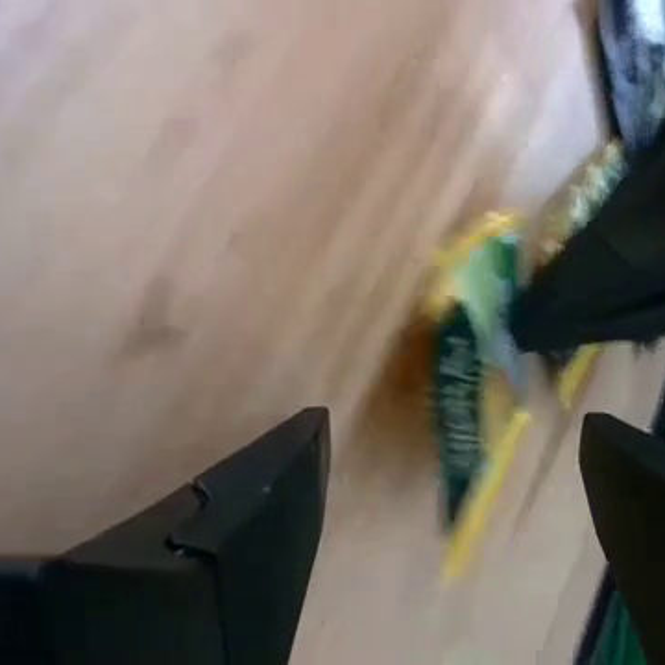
The approach-axis offset between the TCP and the blurred yellow-green tea sachet at [464, 377] is 4.1 centimetres.
